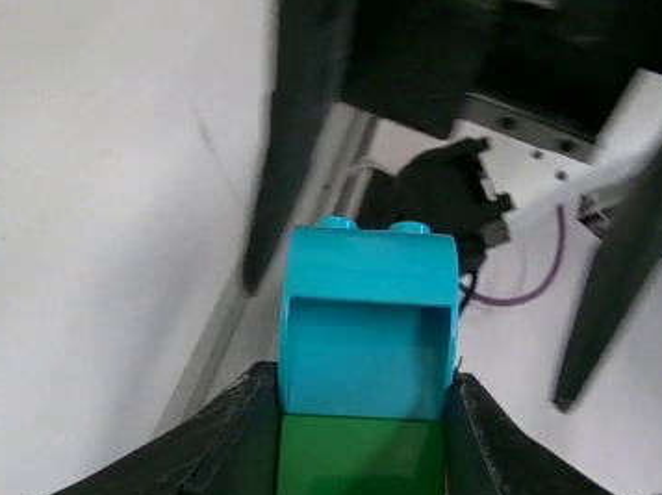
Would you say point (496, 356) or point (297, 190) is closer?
point (297, 190)

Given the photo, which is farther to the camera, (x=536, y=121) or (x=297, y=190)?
(x=536, y=121)

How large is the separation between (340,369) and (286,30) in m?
0.09

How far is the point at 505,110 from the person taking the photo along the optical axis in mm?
228

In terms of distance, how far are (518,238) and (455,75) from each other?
22.64 inches

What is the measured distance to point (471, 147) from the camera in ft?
1.69

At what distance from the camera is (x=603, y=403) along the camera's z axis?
2.380 feet

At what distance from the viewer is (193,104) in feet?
1.97

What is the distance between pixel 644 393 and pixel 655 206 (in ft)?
2.23

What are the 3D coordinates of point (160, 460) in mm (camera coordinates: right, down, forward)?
(-22, 27, 93)

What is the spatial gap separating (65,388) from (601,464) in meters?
0.50

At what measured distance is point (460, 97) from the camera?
22.3cm

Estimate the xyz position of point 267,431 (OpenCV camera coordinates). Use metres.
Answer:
(-0.011, 0.031, 0.122)

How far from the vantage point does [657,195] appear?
0.17 meters

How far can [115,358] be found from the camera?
1.533 ft

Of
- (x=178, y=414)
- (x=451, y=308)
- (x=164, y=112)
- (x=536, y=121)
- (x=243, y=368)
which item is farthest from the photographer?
(x=164, y=112)

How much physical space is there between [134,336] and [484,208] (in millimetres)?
249

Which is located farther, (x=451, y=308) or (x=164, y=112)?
(x=164, y=112)

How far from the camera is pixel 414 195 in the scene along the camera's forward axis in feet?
1.70

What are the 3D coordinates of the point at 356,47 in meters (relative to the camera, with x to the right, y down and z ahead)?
(0.008, -0.060, 0.223)

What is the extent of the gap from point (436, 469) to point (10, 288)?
384 millimetres

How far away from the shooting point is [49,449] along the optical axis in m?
0.42

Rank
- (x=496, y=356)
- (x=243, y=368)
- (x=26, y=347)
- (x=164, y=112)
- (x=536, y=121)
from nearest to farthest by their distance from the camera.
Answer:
(x=536, y=121) → (x=26, y=347) → (x=243, y=368) → (x=164, y=112) → (x=496, y=356)
